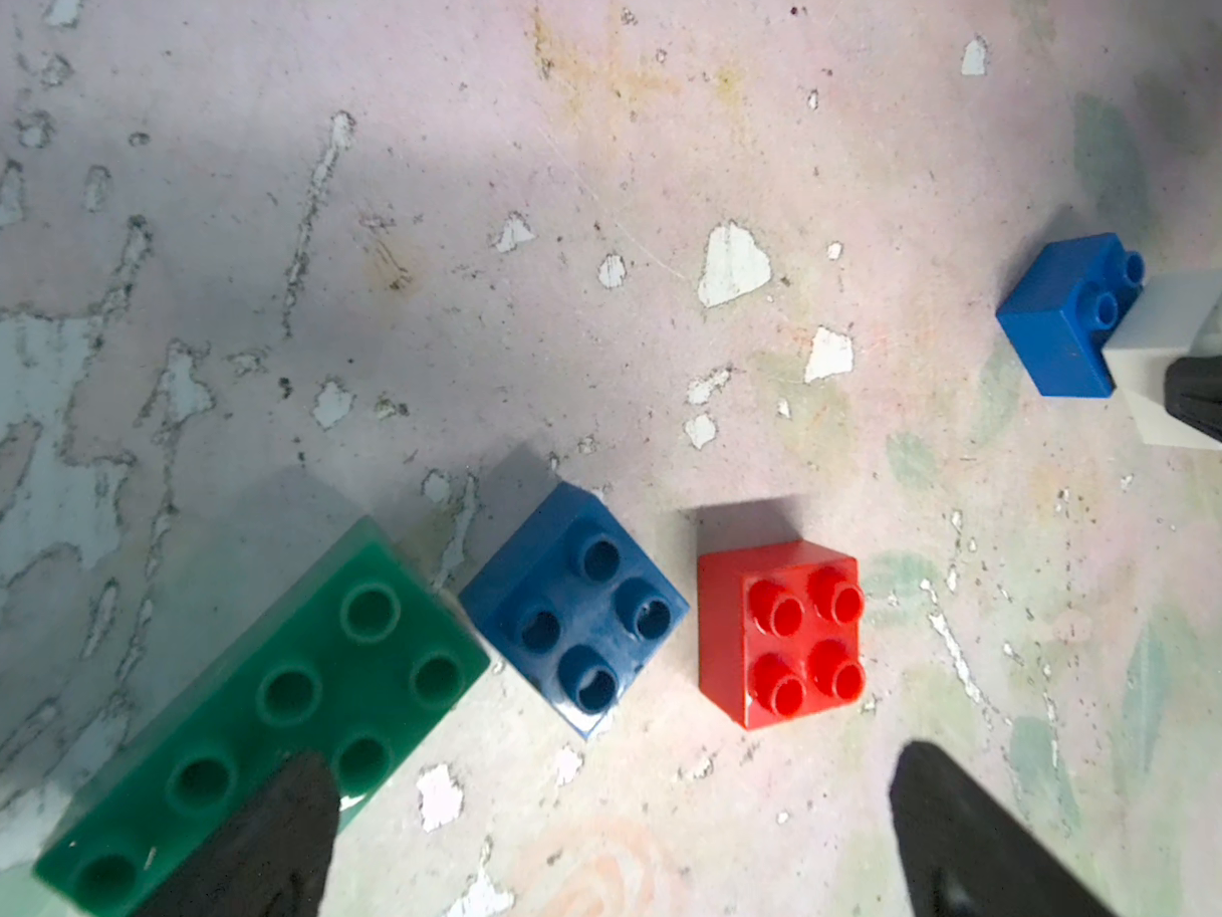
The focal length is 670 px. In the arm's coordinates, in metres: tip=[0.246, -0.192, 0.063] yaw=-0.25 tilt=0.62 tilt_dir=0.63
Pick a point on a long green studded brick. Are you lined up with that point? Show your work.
Long green studded brick: at (355, 661)
Where the gripper would land if it went straight down: (545, 670)
Error right in the image: about -0.032 m
Error up in the image: about 0.007 m
Image right, in the arm's axes = (cos(yaw), sin(yaw)) = (cos(-0.25), sin(-0.25)) = (0.969, -0.247)
Image up, in the arm's axes = (-sin(yaw), cos(yaw)) = (0.247, 0.969)
Move = error right * image right + error up * image up = -0.032 * (0.969, -0.247) + 0.007 * (0.247, 0.969) = (-0.029, 0.015) m
Target = tip + move = (0.246, -0.192) + (-0.029, 0.015) = (0.217, -0.177) m
Distance to move = sqrt((-0.029)^2 + 0.015^2) = 0.033 m
Lined up (within 0.02 m)? 0.033 >= 0.02, so no
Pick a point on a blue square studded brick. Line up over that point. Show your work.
Blue square studded brick: at (569, 602)
Where the gripper would land if it went straight down: (545, 670)
Error right in the image: about 0.006 m
Error up in the image: about 0.011 m
Image right, in the arm's axes = (cos(yaw), sin(yaw)) = (cos(-0.25), sin(-0.25)) = (0.969, -0.247)
Image up, in the arm's axes = (-sin(yaw), cos(yaw)) = (0.247, 0.969)
Move = error right * image right + error up * image up = 0.006 * (0.969, -0.247) + 0.011 * (0.247, 0.969) = (0.009, 0.009) m
Target = tip + move = (0.246, -0.192) + (0.009, 0.009) = (0.255, -0.183) m
Distance to move = sqrt(0.009^2 + 0.009^2) = 0.013 m
Lined up to begin with (within 0.02 m)? 0.013 < 0.02, so yes
